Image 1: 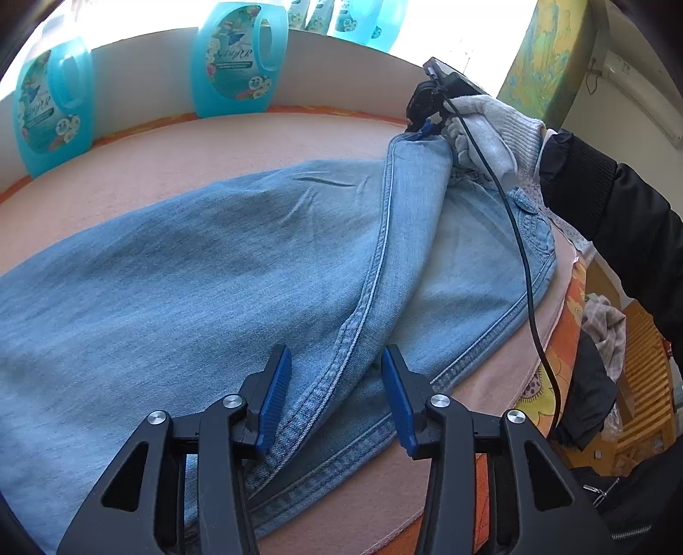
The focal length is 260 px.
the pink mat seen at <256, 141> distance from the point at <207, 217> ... 19.0cm.
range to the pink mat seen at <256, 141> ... 28.2cm.
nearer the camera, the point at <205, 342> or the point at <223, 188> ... The point at <205, 342>.
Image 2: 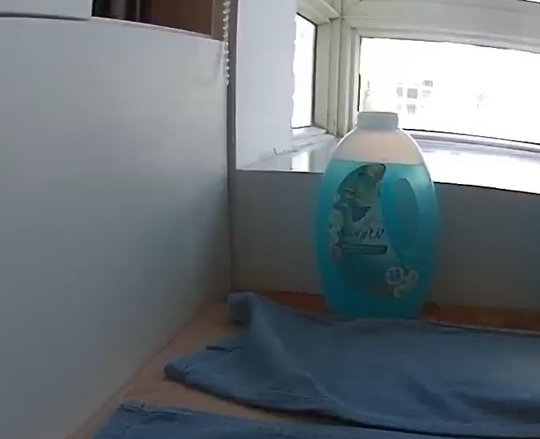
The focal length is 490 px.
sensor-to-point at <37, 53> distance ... 35.2cm.
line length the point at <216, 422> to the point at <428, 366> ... 24.5cm.
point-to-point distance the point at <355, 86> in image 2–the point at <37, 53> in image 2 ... 114.7cm.
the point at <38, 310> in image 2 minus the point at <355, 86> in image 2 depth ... -100.1cm.
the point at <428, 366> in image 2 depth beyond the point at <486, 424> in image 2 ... 12.1cm.
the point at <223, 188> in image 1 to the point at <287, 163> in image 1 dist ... 10.8cm.
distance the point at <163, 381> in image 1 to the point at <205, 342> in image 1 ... 2.9cm.
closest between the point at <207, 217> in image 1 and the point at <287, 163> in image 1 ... The point at <207, 217> in image 1.
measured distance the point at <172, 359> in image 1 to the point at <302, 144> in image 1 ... 29.7cm.
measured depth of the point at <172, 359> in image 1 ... 10.0cm.
